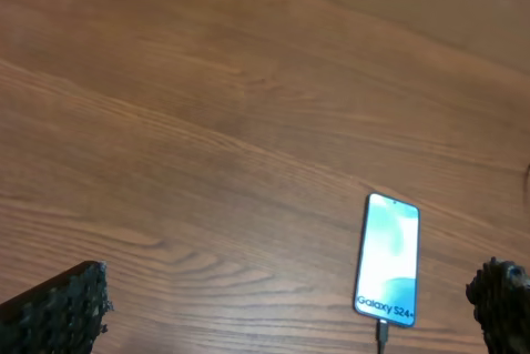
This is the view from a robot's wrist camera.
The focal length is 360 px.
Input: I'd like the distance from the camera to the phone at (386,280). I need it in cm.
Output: 43.8 cm
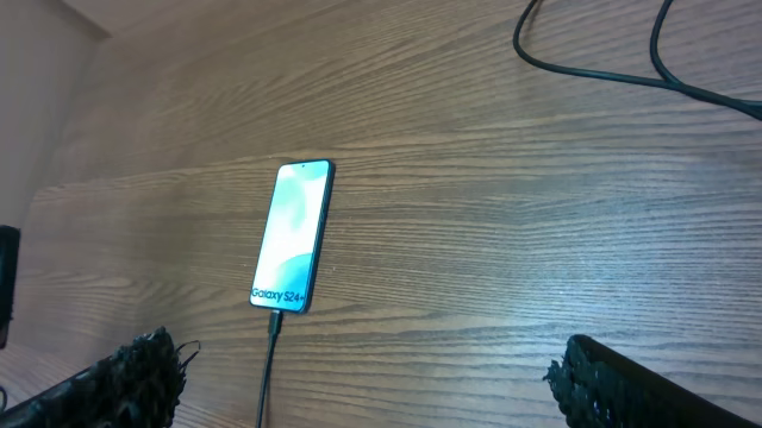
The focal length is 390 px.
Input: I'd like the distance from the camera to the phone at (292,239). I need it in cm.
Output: 39.5 cm
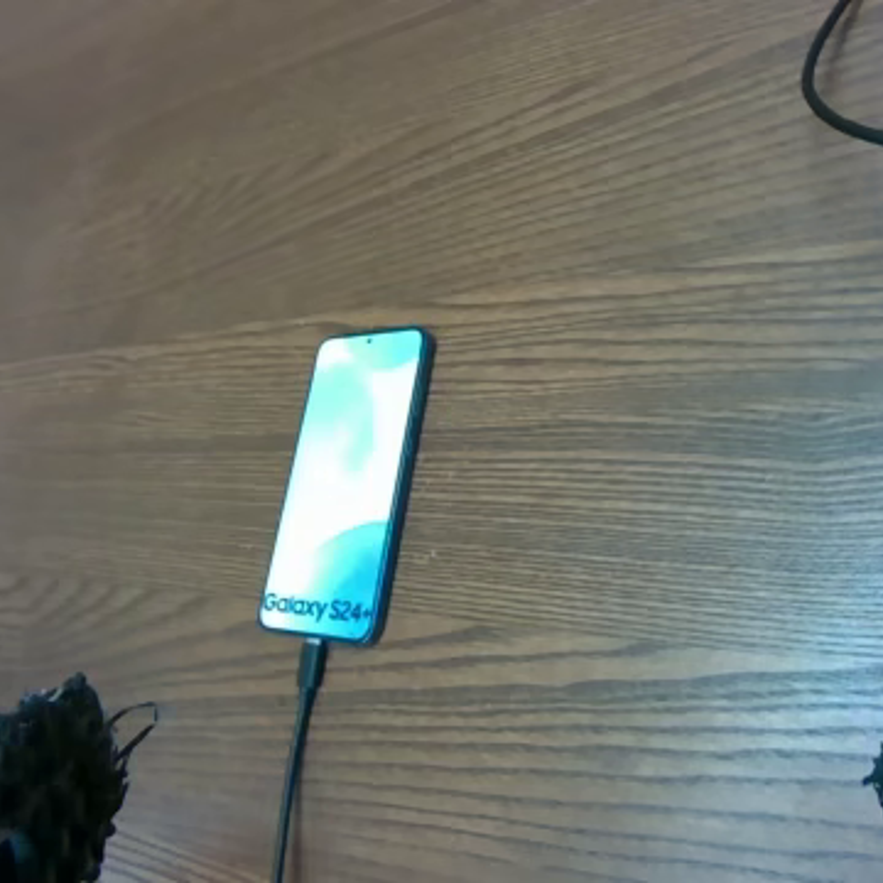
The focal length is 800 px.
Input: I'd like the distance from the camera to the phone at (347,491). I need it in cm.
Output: 39.6 cm
